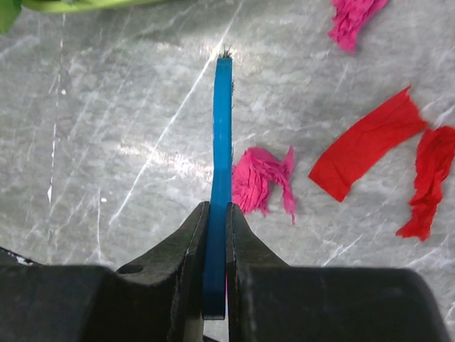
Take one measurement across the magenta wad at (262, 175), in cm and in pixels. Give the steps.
Real size ~ 7.3 cm
Edge pixels: (262, 147), (263, 213)
Size in pixels = sqrt((263 - 262)**2 + (213 - 147)**2) = 66 px
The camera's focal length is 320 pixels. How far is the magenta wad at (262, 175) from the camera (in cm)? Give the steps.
Depth = focal length * real size / size in pixels = 320 * 7.3 / 66 = 35.4 cm
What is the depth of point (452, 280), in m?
0.31
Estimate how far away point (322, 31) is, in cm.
29.5
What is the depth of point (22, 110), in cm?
41.3
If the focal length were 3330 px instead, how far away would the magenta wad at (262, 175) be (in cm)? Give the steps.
Depth = focal length * real size / size in pixels = 3330 * 7.3 / 66 = 368.3 cm
